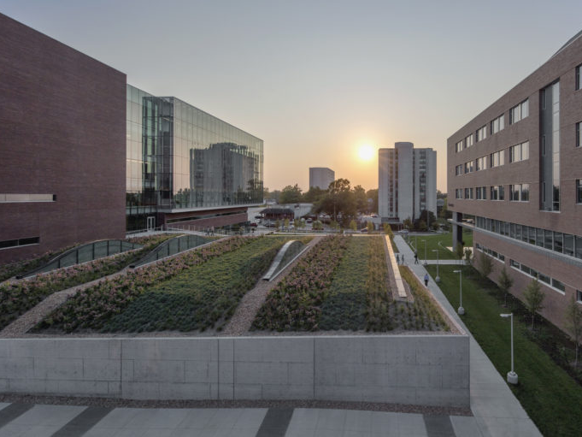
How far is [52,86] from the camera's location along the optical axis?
2781 centimetres

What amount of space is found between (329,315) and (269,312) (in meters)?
2.37

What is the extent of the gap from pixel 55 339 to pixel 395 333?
12.2 meters

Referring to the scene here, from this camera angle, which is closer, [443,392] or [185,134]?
[443,392]

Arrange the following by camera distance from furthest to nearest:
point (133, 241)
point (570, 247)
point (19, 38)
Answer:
point (133, 241) → point (19, 38) → point (570, 247)

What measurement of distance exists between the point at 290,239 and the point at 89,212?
18.1 m

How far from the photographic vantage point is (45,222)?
91.4ft

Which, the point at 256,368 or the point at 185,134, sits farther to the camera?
the point at 185,134

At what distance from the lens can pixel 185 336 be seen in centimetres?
1367

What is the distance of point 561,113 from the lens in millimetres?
21631

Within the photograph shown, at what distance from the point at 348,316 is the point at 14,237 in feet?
79.3

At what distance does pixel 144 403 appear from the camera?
12.8 meters

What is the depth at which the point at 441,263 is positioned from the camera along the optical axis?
4509 cm

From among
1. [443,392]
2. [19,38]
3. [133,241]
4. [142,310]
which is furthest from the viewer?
[133,241]

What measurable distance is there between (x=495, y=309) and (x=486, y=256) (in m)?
10.0

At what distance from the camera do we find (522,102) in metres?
27.6

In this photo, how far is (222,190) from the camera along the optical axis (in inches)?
2117

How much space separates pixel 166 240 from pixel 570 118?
26012mm

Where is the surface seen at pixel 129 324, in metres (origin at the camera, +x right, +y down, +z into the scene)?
(-6.38, 4.18, 14.65)

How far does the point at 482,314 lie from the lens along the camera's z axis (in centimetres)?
2551

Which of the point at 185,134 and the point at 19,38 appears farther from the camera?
the point at 185,134

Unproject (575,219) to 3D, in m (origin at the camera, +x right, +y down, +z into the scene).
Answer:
(15.08, 0.05, 20.05)

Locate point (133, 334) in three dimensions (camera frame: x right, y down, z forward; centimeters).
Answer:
(-597, 441, 1407)
